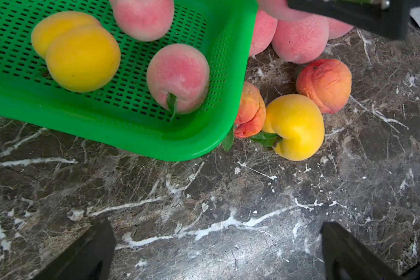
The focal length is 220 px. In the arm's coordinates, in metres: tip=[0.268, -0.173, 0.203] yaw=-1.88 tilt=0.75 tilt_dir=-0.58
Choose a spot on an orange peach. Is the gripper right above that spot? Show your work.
Orange peach: pixel (325, 85)
Spot straight below the gripper: (178, 190)
Error right in the picture ≈ 0.190 m
Error up in the picture ≈ 0.130 m
Picture right, in the arm's axes = (cos(yaw), sin(yaw)) = (cos(-1.88), sin(-1.88)) = (-0.304, -0.953)
Picture up, in the arm's axes = (-sin(yaw), cos(yaw)) = (0.953, -0.304)
Move = error right × picture right + error up × picture up = 0.190 × (-0.304, -0.953) + 0.130 × (0.953, -0.304) = (0.066, -0.221) m
Goal = tip + move = (0.268, -0.173) + (0.066, -0.221) = (0.334, -0.394) m
Distance to move = √(0.066² + (-0.221)²) = 0.231 m
Lined up (within 0.02 m)? 0.231 ≥ 0.02, so no
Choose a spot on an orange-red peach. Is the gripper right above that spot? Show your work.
Orange-red peach: pixel (250, 111)
Spot straight below the gripper: (178, 190)
Error right in the picture ≈ 0.077 m
Error up in the picture ≈ 0.088 m
Picture right, in the arm's axes = (cos(yaw), sin(yaw)) = (cos(-1.88), sin(-1.88)) = (-0.304, -0.953)
Picture up, in the arm's axes = (-sin(yaw), cos(yaw)) = (0.953, -0.304)
Move = error right × picture right + error up × picture up = 0.077 × (-0.304, -0.953) + 0.088 × (0.953, -0.304) = (0.060, -0.100) m
Goal = tip + move = (0.268, -0.173) + (0.060, -0.100) = (0.328, -0.273) m
Distance to move = √(0.060² + (-0.100)²) = 0.117 m
Lined up (within 0.02 m)? 0.117 ≥ 0.02, so no
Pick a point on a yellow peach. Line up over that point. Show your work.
Yellow peach: pixel (294, 131)
Spot straight below the gripper: (178, 190)
Error right in the picture ≈ 0.133 m
Error up in the picture ≈ 0.067 m
Picture right, in the arm's axes = (cos(yaw), sin(yaw)) = (cos(-1.88), sin(-1.88)) = (-0.304, -0.953)
Picture up, in the arm's axes = (-sin(yaw), cos(yaw)) = (0.953, -0.304)
Move = error right × picture right + error up × picture up = 0.133 × (-0.304, -0.953) + 0.067 × (0.953, -0.304) = (0.023, -0.147) m
Goal = tip + move = (0.268, -0.173) + (0.023, -0.147) = (0.291, -0.320) m
Distance to move = √(0.023² + (-0.147)²) = 0.149 m
Lined up before moving (within 0.02 m)? 0.149 ≥ 0.02, so no
